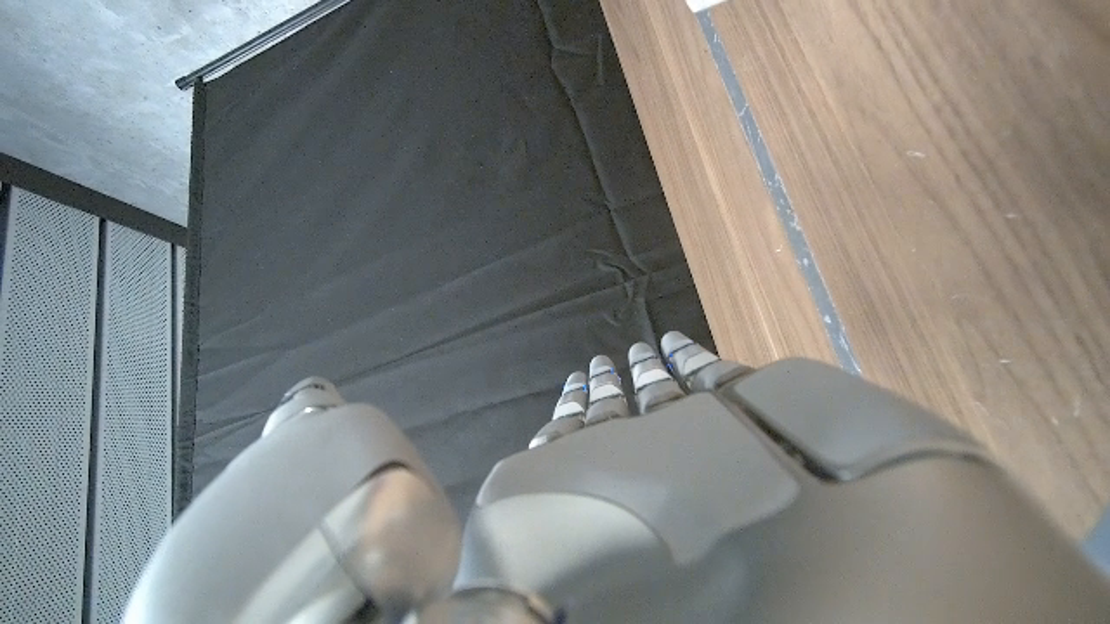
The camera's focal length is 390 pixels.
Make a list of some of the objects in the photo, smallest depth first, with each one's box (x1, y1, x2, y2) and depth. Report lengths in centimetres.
black fabric curtain: [179, 0, 711, 513]; 64.2 cm
gray perforated panel: [90, 224, 173, 622]; 109.1 cm

